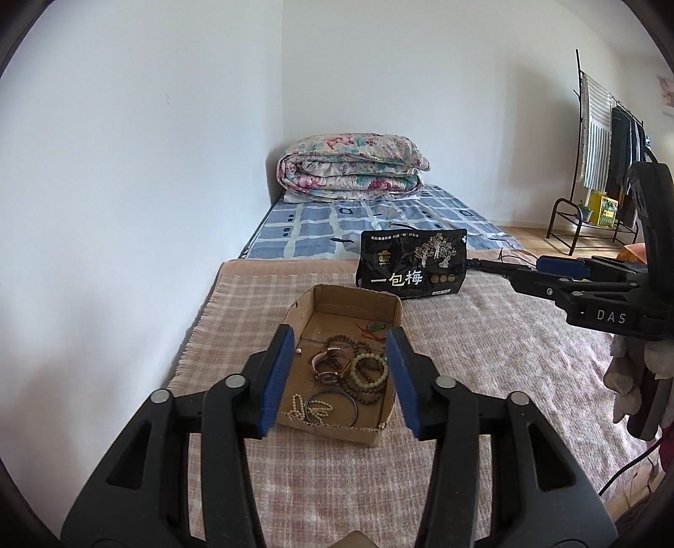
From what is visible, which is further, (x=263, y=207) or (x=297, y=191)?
(x=297, y=191)

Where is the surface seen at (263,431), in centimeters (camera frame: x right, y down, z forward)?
(-2.1, 4.7, 6.0)

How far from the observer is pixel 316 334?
0.445 meters

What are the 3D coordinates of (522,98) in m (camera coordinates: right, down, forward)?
(1.444, -1.308, 1.326)

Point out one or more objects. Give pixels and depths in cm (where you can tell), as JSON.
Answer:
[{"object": "pink plaid blanket", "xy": [485, 337], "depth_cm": 42.3}, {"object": "blue checked sheet", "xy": [379, 224]}, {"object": "black snack bag", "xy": [413, 264], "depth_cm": 51.5}, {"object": "folded floral quilt", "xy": [352, 167], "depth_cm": 118.3}]

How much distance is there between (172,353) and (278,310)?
9.12 inches

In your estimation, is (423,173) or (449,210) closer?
(449,210)

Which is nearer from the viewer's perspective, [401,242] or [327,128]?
[401,242]

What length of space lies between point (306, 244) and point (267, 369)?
29.29 inches

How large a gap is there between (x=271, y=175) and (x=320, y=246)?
0.648m

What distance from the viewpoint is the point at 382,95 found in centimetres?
139.2

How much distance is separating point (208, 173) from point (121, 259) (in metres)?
0.350

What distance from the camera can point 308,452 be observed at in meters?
0.262

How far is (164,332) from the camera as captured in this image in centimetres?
36.8

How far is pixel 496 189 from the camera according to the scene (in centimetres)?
171.6

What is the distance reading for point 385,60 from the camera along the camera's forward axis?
1.266 m

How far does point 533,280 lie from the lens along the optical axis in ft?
0.514

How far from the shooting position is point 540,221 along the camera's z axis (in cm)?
183.3
